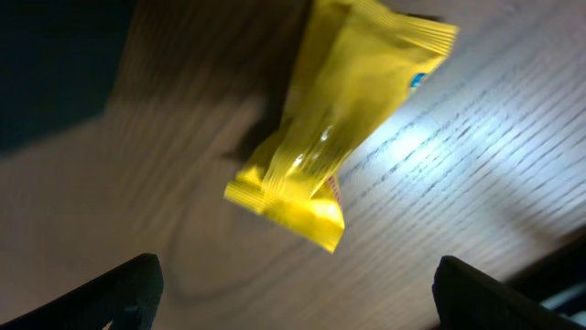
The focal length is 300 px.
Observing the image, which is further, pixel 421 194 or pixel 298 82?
pixel 421 194

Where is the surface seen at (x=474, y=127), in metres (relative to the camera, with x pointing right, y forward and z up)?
(0.093, 0.153, 0.019)

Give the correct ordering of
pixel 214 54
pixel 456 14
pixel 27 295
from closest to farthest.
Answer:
pixel 456 14 → pixel 214 54 → pixel 27 295

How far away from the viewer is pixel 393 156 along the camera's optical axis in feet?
0.541

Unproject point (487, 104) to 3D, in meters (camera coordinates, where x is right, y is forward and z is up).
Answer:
(0.095, 0.147, 0.030)

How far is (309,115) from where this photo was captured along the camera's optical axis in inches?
5.48

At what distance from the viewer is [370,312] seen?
0.720ft

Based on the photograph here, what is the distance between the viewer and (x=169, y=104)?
0.552ft

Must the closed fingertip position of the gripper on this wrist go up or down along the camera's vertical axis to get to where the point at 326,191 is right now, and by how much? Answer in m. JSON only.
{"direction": "up", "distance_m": 0.021}

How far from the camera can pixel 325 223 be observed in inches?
6.02

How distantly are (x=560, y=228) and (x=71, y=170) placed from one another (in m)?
0.306

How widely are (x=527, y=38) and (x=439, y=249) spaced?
0.409 feet

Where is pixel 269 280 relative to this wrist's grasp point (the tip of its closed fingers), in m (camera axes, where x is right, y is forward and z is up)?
(-0.018, 0.123, -0.050)

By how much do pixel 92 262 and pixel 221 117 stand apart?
0.171m

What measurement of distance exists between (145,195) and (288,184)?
0.111 meters

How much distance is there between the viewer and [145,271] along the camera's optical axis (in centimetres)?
8.6

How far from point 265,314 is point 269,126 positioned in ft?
0.512

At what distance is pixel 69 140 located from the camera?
7.35 inches

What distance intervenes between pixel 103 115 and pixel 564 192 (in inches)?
10.50

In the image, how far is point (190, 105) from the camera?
0.547ft

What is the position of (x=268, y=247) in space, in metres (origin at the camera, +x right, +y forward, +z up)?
(-0.019, 0.204, -0.056)

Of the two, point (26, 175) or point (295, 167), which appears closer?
point (295, 167)

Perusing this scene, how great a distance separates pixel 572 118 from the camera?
0.145 m

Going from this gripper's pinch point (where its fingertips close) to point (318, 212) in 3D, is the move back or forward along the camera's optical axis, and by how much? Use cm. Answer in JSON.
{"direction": "forward", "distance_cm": 5.6}

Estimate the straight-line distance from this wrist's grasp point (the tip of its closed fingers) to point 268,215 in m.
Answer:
0.062

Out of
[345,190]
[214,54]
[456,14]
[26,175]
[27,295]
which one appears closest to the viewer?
[456,14]
